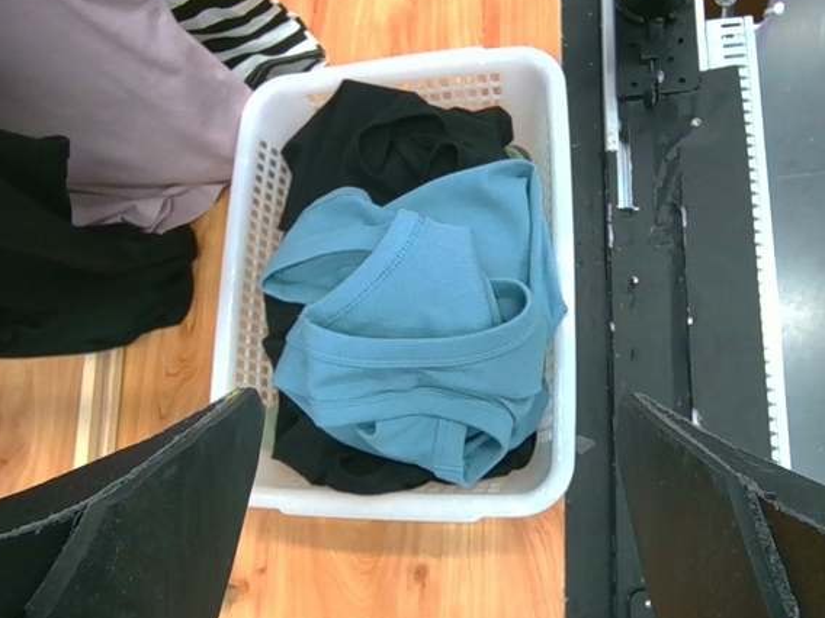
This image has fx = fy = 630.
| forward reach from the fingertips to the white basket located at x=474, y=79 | 38.9cm |
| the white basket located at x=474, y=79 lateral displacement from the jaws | Right by 2.2cm |
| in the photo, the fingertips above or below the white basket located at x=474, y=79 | Below |
